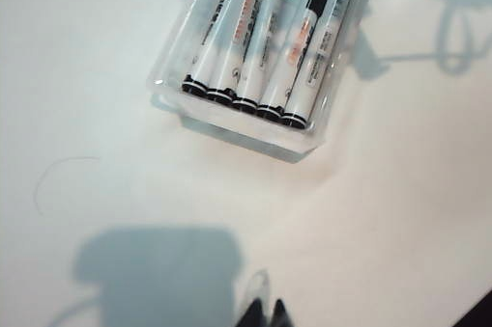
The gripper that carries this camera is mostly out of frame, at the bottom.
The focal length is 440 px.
Input: I need the approach-axis distance from the fingertips to the packaging box at [351, 34]. [mm] Number only.
Output: 230
Input: Align with the packaging box at [351, 34]: left or right?
Output: right
